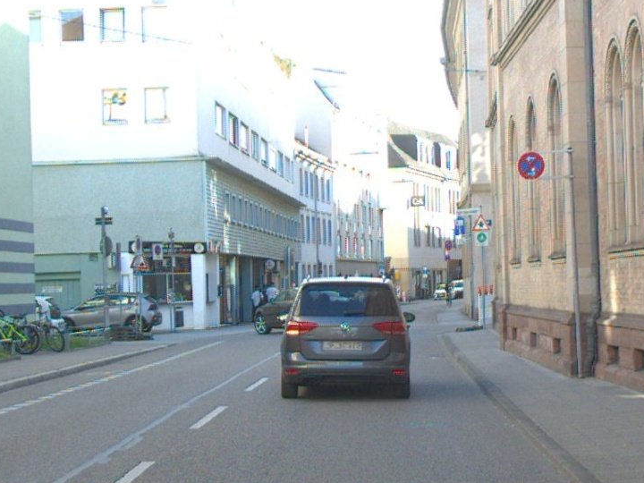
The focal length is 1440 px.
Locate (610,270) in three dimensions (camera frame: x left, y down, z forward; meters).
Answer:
(-4.18, 0.40, 20.77)

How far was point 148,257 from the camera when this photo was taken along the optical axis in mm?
56745

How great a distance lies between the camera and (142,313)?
154 ft

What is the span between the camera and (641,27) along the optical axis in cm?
1807

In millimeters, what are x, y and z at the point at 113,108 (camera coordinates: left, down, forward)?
(8505, -5145, 59252)

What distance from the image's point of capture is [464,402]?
18.7 meters

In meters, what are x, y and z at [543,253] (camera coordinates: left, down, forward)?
(-3.93, 0.21, 25.52)

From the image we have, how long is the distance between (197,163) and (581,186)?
35962 mm

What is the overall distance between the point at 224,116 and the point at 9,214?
2437 cm

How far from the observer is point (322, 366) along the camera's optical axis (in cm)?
1870

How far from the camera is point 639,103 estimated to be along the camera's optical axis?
19.0 m

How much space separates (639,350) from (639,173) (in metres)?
2.24

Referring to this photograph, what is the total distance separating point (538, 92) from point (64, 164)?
33.9 meters

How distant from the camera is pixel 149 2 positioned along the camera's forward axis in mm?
56559

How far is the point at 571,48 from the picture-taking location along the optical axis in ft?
70.7

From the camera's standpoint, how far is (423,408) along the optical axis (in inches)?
697
